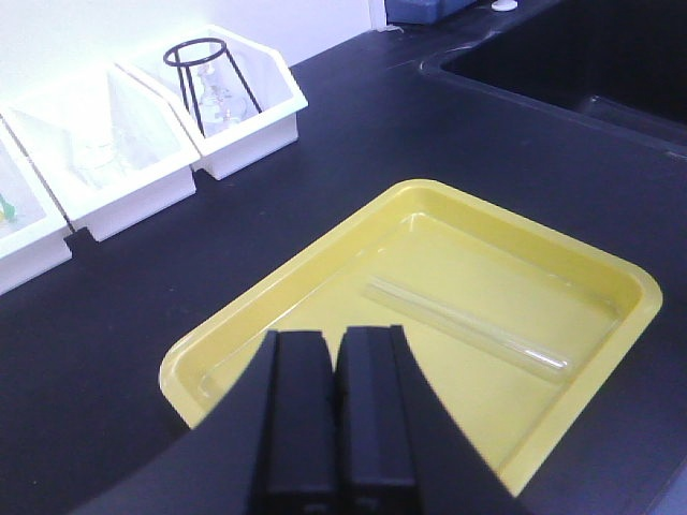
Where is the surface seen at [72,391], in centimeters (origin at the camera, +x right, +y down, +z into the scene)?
(-22.3, 13.3, 45.6)

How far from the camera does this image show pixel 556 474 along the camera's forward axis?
348 millimetres

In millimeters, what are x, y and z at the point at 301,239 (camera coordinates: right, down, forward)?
(-33, 4, 561)

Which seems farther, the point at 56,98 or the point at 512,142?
the point at 56,98

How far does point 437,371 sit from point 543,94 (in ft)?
2.61

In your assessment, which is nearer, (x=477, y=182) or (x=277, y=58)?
(x=477, y=182)

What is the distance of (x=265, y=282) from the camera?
0.47m

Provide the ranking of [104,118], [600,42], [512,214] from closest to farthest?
[512,214]
[104,118]
[600,42]

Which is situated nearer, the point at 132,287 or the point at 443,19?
the point at 132,287

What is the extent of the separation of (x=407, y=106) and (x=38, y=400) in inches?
22.15

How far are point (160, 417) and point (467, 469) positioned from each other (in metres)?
0.40

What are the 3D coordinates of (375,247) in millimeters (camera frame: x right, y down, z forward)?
(43, 11, 530)

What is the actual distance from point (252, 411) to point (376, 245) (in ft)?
1.47

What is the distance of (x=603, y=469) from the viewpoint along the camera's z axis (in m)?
0.35

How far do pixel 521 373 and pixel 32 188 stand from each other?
49.4 centimetres

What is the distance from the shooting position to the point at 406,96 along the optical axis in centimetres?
76.9

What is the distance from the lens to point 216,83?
702 millimetres

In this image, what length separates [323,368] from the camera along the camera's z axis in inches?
4.09

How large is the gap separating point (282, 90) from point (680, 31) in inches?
29.95

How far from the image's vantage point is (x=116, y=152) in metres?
0.74

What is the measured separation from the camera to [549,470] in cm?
35.0

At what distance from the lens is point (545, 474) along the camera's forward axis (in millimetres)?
349

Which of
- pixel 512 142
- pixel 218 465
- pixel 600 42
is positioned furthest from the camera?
pixel 600 42
